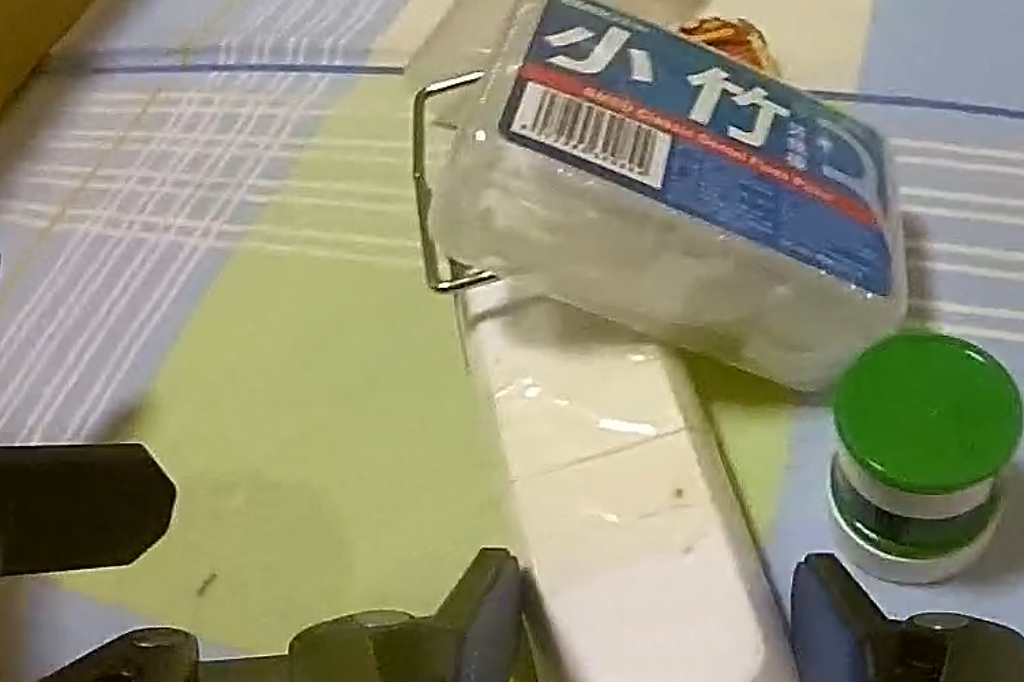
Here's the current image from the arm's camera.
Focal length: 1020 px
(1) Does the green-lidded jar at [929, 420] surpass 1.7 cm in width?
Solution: yes
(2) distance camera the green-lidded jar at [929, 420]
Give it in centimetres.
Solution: Depth: 15.7 cm.
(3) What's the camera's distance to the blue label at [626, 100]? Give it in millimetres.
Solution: That's 179 mm.
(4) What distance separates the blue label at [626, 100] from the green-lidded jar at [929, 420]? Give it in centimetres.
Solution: About 7.7 cm, straight-line.
